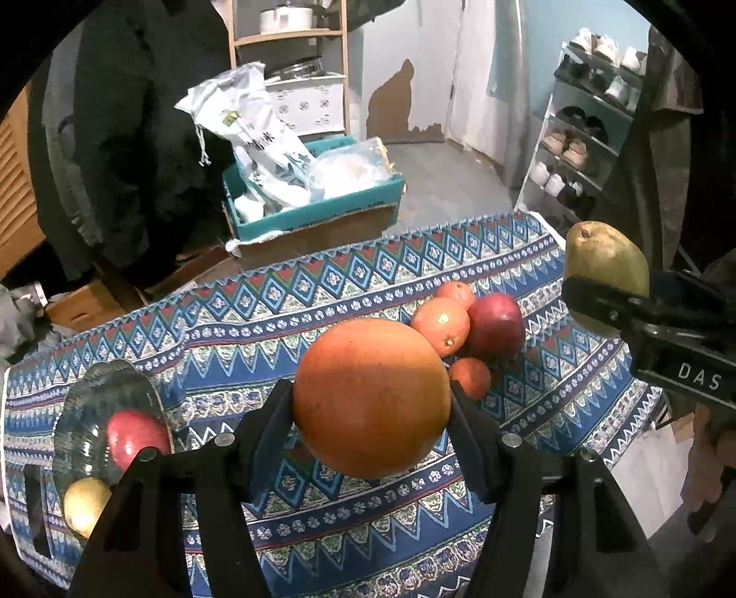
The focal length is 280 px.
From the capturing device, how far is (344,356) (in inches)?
3.68

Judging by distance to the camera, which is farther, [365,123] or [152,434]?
[365,123]

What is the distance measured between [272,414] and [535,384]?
0.996 feet

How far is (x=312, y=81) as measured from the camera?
514 millimetres

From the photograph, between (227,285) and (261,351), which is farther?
(227,285)

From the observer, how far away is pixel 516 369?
29.2cm

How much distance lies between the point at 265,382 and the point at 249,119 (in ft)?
1.676

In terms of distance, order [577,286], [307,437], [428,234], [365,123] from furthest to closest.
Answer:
[365,123] → [428,234] → [577,286] → [307,437]

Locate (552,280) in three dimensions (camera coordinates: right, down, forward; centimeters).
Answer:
(28.7, -4.6, 36.5)

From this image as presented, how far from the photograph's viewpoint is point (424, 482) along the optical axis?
0.216 meters

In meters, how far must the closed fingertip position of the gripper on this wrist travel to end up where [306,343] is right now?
0.177

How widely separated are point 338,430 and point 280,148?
0.608 metres

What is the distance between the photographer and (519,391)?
0.274 metres

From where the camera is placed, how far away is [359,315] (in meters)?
0.323

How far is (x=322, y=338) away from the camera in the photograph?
10.3cm

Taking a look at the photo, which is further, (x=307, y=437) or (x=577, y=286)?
(x=577, y=286)

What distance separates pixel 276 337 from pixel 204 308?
9.1 cm

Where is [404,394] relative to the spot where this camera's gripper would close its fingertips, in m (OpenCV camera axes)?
(0.013, -0.007, -0.042)

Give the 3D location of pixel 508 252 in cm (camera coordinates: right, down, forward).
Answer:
(22.2, -9.1, 39.5)

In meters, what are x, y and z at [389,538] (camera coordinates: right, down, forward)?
(0.019, 0.191, 0.178)

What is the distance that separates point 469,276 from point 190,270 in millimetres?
679

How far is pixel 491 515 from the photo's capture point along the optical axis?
18.2 cm

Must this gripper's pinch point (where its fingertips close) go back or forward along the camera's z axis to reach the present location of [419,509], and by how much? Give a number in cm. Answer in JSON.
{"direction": "forward", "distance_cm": 6.7}

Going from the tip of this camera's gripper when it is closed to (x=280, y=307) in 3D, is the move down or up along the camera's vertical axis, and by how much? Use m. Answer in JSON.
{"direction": "up", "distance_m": 0.038}

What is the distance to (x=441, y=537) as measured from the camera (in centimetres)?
17.5

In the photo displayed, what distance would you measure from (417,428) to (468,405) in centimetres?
2.1

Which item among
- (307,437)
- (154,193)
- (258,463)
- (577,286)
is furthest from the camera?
(154,193)
